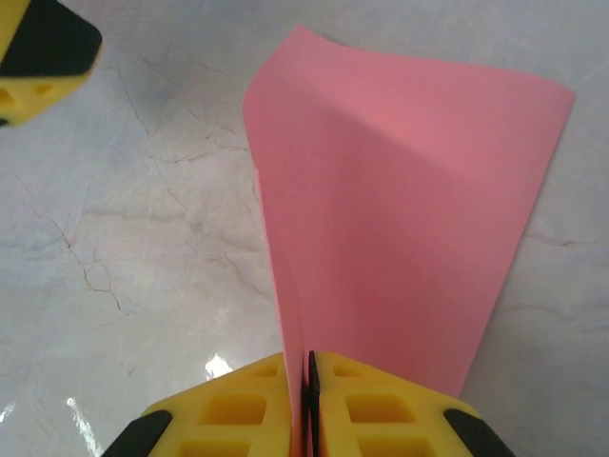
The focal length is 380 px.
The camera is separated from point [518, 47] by 12.0 centimeters.
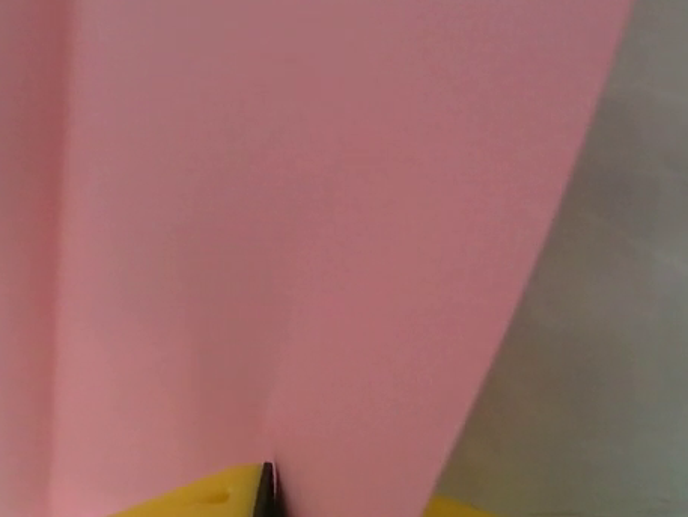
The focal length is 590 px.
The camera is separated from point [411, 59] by 8.8 centimeters.
